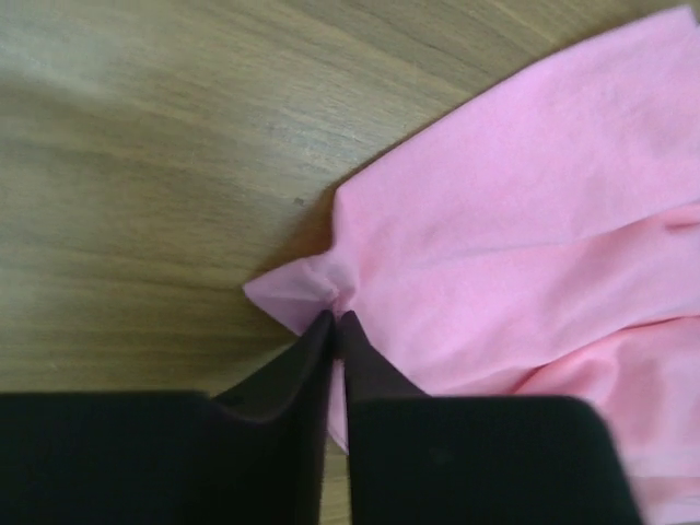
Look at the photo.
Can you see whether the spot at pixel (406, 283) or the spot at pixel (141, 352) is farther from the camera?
The spot at pixel (406, 283)
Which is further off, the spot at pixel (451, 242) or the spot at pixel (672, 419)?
The spot at pixel (672, 419)
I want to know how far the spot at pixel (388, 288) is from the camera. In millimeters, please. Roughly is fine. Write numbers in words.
One hundred fifty-eight millimetres
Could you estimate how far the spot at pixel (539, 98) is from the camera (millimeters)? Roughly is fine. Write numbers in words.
One hundred sixty-one millimetres
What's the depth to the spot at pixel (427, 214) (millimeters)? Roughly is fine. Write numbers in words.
One hundred fifty-five millimetres
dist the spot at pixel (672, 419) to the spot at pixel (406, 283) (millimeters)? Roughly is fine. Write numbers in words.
One hundred fifty-nine millimetres
